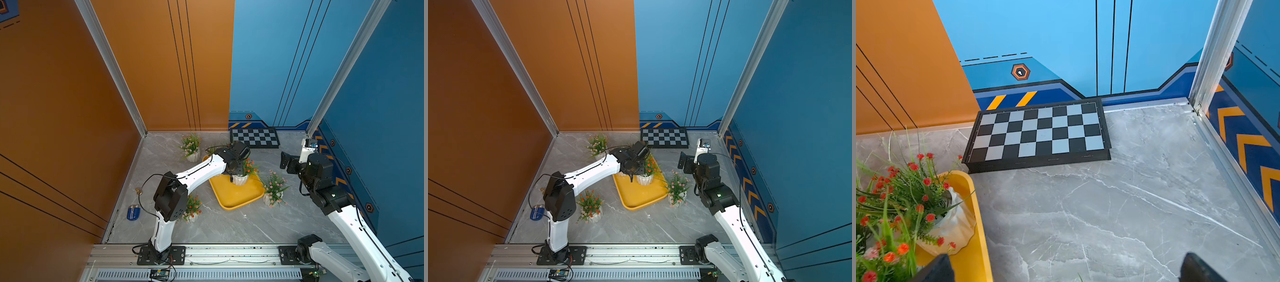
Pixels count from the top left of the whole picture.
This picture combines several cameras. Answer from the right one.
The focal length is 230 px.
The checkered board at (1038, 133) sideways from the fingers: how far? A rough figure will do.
Roughly 7 centimetres left.

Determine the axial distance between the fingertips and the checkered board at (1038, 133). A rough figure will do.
About 41 centimetres.

